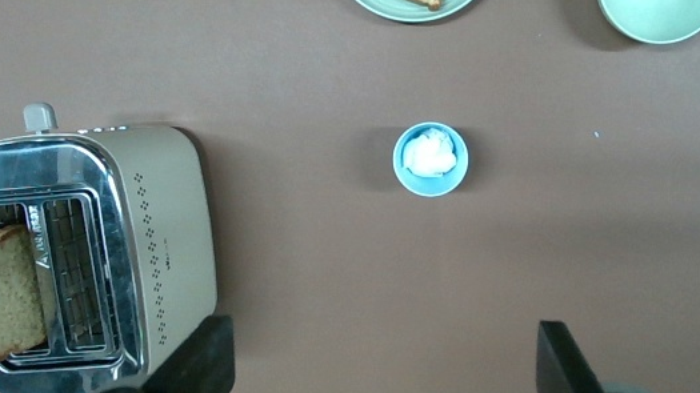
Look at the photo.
Rotating the image by a half turn, which half holds the toaster, right or left?
=> right
After flipping this image so left swaps with right, is the toaster on the right or left?
=> right
